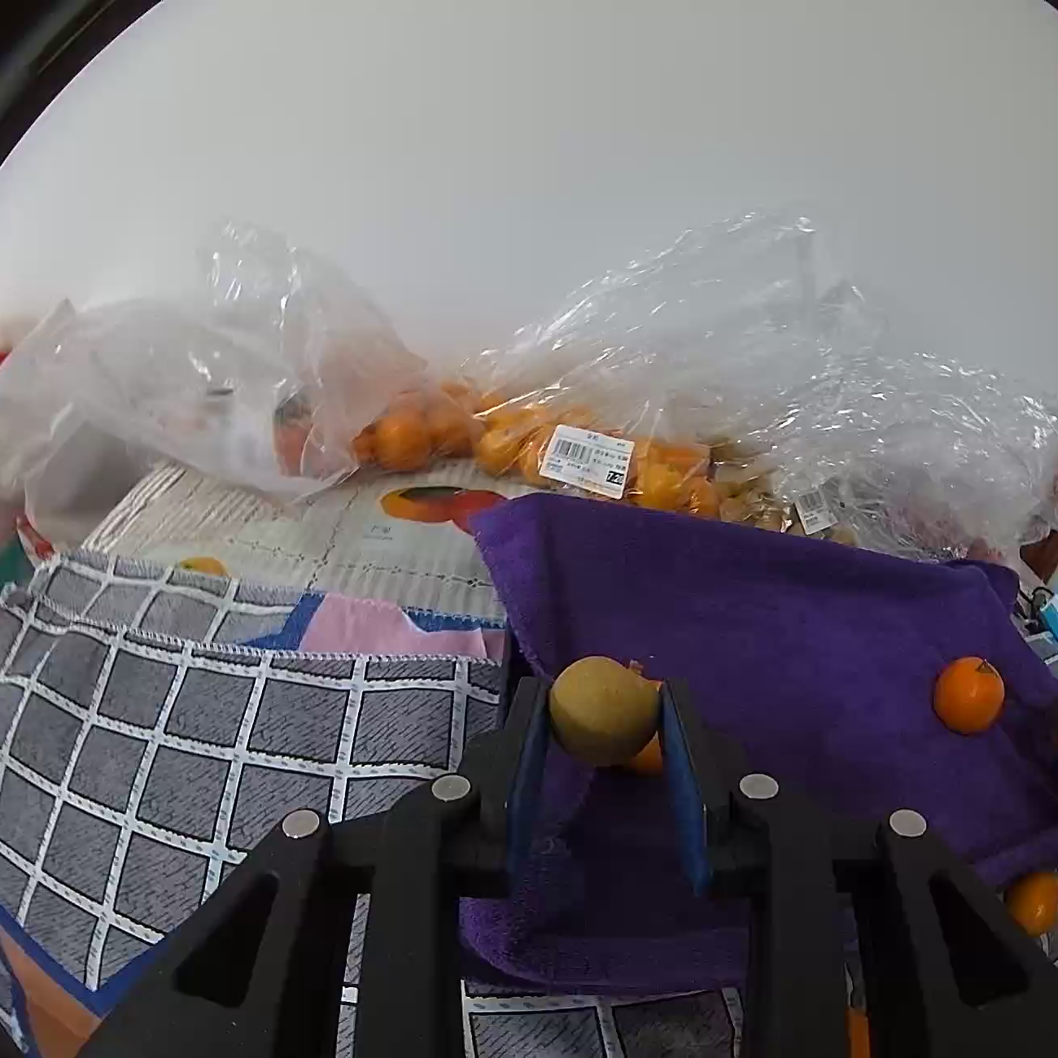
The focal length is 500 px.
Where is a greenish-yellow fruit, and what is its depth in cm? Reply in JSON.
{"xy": [603, 706], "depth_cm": 10.6}
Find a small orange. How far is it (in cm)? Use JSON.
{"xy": [969, 688], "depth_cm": 20.3}
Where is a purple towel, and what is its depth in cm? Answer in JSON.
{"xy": [811, 652], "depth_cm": 24.4}
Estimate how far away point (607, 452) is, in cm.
30.7
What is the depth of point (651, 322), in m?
0.296
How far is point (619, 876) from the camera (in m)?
0.136
